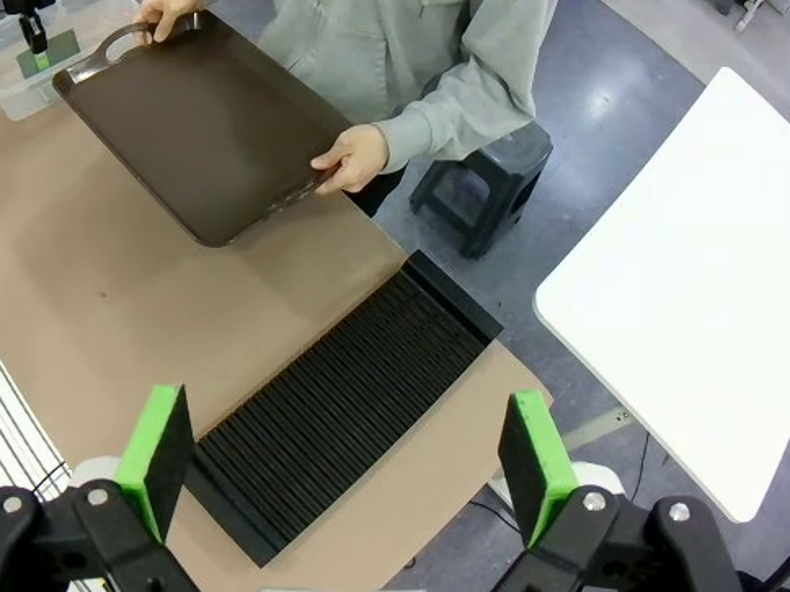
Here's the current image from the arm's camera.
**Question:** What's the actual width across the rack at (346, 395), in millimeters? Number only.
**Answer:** 174

